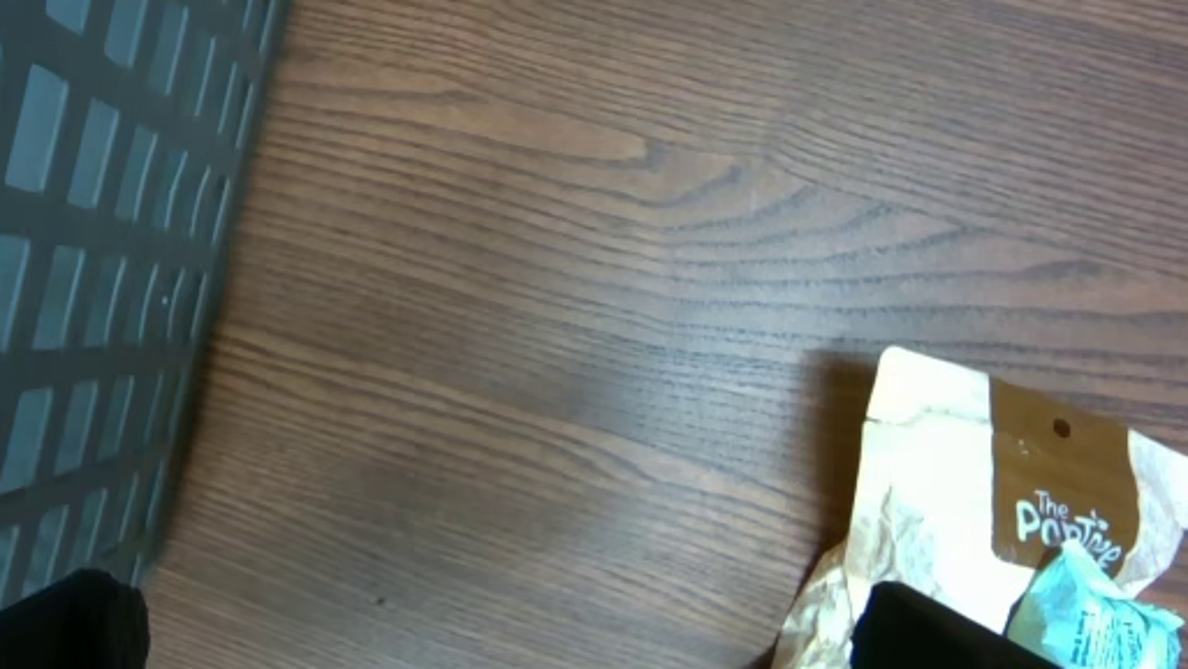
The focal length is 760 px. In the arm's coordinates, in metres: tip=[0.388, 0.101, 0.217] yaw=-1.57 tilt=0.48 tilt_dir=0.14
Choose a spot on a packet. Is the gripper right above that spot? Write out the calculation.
Packet: at (1103, 635)
Spot straight below the gripper: (524, 438)
Gap right in the image: about 0.186 m
Gap up in the image: about -0.052 m
Image right, in the arm's axes = (cos(yaw), sin(yaw)) = (cos(-1.57), sin(-1.57)) = (0.001, -1.000)
Image up, in the arm's axes = (-sin(yaw), cos(yaw)) = (1.000, 0.001)
Move = gap right * image right + gap up * image up = 0.186 * (0.001, -1.000) + (-0.052) * (1.000, 0.001) = (-0.052, -0.186) m
New position = tip + move = (0.388, 0.101) + (-0.052, -0.186) = (0.336, -0.085) m
Distance to move = sqrt((-0.052)^2 + (-0.186)^2) = 0.193 m
Lined up (within 0.02 m)? 0.193 >= 0.02, so no
